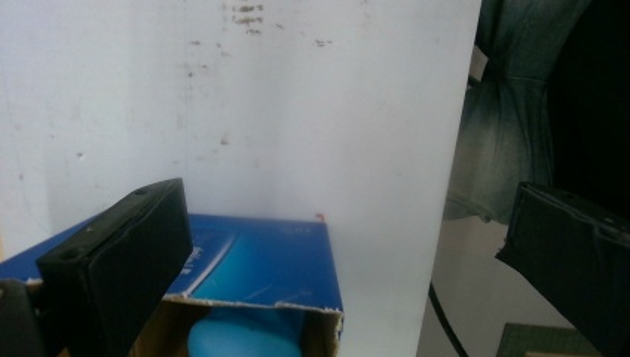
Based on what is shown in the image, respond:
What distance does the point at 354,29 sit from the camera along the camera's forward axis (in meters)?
0.329

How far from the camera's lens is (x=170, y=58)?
32.6cm

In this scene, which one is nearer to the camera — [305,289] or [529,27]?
[305,289]

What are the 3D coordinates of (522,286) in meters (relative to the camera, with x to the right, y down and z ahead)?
(0.788, 0.409, 1.220)

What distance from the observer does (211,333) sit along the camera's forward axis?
22.3 cm

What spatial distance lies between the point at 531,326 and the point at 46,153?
1587 millimetres

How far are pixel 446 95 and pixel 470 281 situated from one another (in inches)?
42.23

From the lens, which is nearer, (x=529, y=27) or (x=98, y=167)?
(x=98, y=167)

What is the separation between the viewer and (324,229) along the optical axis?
0.354 metres

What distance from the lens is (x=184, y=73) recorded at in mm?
330

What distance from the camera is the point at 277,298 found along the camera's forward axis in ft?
0.733

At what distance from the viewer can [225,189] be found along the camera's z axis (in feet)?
1.180

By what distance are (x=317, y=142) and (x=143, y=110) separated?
186 millimetres

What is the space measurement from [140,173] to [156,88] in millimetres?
93

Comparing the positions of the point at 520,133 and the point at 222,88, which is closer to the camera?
the point at 222,88

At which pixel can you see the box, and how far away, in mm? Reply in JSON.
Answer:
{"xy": [260, 252], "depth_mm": 289}

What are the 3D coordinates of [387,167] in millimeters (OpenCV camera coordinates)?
(81, -13, 364)

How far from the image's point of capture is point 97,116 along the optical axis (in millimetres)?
335

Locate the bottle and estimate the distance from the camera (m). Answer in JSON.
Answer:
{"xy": [245, 338], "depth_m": 0.218}
